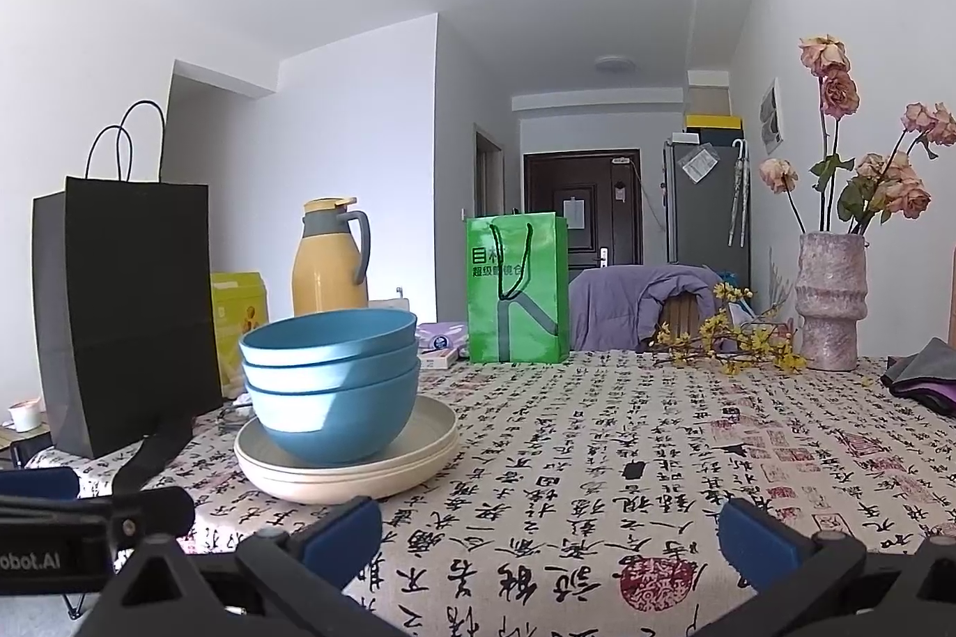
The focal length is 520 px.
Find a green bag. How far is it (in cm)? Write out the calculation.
Position in the image: (517, 277)
Edges: (467, 290), (566, 287)
Apparent size = sqrt((566 - 467)^2 + (290 - 287)^2) = 99 px
True size: about 18.0 cm
Distance = focal length * true size / apparent size = 520 * 18.0 / 99 = 94.5 cm
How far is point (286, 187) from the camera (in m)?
3.161
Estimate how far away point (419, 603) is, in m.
0.283
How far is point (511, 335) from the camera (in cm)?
92.9
